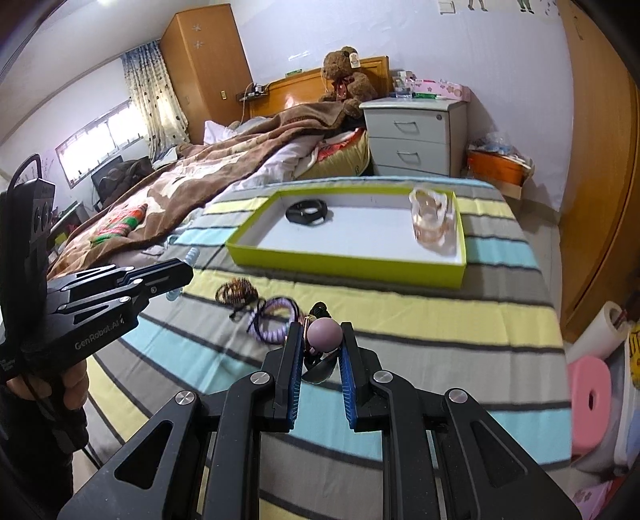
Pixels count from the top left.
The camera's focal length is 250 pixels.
(1) Report the depth value at point (329, 263). (in cm)
Solution: Close to 24.6 cm.
(2) If I'm looking through this camera, how far away is point (128, 403), in cm?
Solution: 17.9 cm from the camera.
(3) Distance from point (301, 233) to point (359, 297), in cm?
Solution: My estimate is 13.9 cm.
(4) Point (158, 364) closer than point (301, 233)? Write 1 for yes and 0 for no.
Solution: 1
(5) Would you say point (452, 281) sits under 40 cm away from the camera? Write 1 for yes and 0 for no.
Solution: 1
(6) Determine whether point (359, 297) is positioned at a distance of less than 50 cm from the camera. Write 1 for yes and 0 for no.
Solution: 1
(7) Checking: how far is point (452, 281) from point (329, 263), in cm?
Solution: Around 12.2 cm, point to point.
